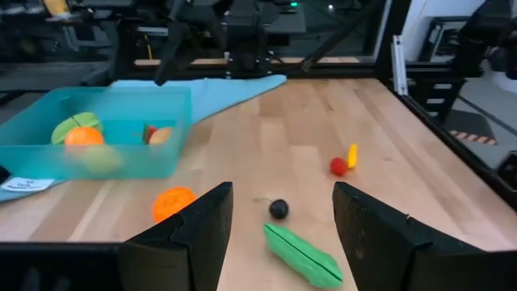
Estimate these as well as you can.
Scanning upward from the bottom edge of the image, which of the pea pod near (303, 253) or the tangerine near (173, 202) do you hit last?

the tangerine

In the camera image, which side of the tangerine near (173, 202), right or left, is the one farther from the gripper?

left

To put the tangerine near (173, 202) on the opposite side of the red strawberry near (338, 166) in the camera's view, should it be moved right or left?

right

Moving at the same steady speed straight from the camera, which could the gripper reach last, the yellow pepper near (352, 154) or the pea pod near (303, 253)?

the yellow pepper

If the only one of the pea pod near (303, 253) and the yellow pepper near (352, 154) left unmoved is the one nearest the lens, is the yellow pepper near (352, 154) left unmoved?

no

